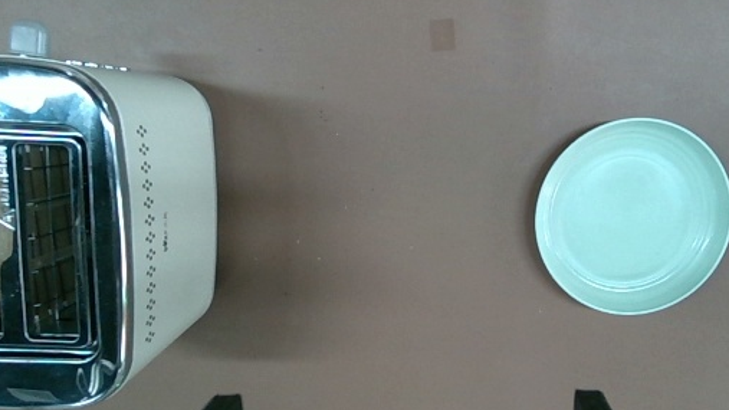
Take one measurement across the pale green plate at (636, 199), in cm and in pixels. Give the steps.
Physical size ≈ 19.9 cm
Edges: (634, 118), (634, 314)
Size in pixels = 314 − 118 = 196 px
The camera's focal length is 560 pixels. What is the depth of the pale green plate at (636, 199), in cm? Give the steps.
Depth = focal length × physical size ÷ size in pixels = 560 × 19.9 ÷ 196 = 56.9 cm
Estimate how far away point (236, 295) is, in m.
0.57
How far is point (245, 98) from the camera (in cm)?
54.4
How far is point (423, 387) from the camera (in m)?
0.59
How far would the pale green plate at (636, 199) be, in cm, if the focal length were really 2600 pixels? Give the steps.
Depth = focal length × physical size ÷ size in pixels = 2600 × 19.9 ÷ 196 = 264.0 cm
